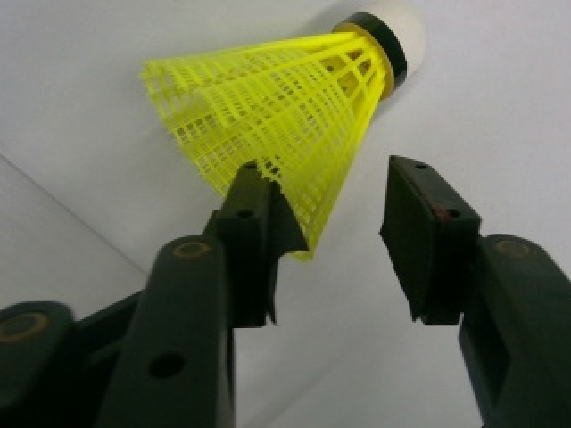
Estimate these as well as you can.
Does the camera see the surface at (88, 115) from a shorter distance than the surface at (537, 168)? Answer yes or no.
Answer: yes
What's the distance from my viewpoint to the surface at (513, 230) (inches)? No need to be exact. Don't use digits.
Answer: six inches
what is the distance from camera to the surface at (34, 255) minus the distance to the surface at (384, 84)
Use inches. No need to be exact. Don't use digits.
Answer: one inch
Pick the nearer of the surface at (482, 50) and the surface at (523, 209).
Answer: the surface at (482, 50)
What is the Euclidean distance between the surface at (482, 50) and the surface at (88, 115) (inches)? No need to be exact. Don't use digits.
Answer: five inches
